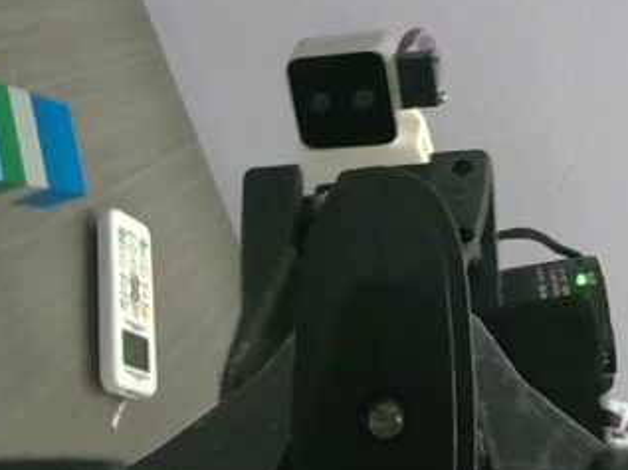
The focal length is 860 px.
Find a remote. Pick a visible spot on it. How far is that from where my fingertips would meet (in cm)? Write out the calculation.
Where the fingertips would meet: at (385, 320), depth ≈ 14.9 cm
Remote: at (121, 233), depth ≈ 61.3 cm
Forward = object depth - fingertip depth = 61.3 - 14.9 = 46.4 cm
Right of the fingertips ≈ -19.9 cm
Down from the fingertips ≈ -0.5 cm
Straight-line distance = sqrt(forward^2 + right^2 + down^2) = sqrt(46.4^2 + (-19.9)^2 + (-0.5)^2) = 50.5 cm
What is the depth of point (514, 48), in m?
0.79
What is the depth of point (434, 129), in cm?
82.1
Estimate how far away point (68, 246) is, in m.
0.58
